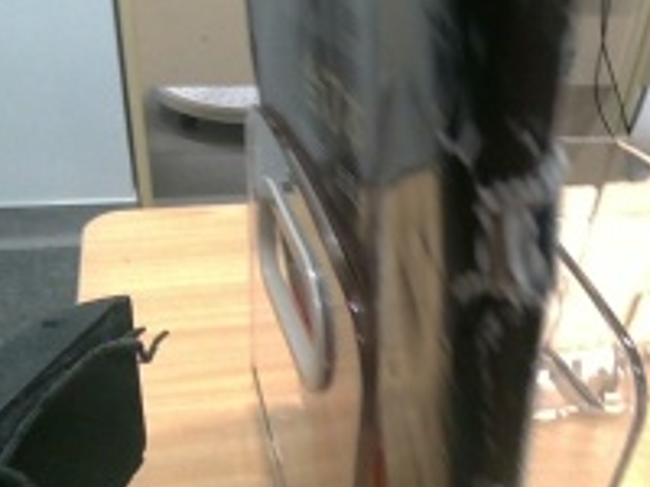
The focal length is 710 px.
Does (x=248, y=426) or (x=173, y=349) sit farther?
(x=173, y=349)

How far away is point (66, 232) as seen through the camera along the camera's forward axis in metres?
1.605

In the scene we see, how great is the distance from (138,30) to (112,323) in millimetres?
1471

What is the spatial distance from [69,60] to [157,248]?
1139 millimetres

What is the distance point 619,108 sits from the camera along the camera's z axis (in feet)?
5.794

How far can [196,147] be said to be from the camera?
202.5 centimetres

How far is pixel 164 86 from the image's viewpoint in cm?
152.9

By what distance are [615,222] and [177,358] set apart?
231 millimetres

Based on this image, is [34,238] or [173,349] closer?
[173,349]

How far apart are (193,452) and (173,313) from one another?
10.0cm

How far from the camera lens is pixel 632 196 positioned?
340 mm

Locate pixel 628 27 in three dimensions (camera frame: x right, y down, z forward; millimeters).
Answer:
(724, -514, 1658)

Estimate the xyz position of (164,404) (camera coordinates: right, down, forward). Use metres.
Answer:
(-0.073, 0.074, 0.323)

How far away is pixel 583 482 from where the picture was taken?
0.292 m

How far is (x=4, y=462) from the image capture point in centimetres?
6.4

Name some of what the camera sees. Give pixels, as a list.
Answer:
- magazine (417,222)

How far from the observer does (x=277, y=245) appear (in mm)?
228

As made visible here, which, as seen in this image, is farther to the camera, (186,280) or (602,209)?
(186,280)
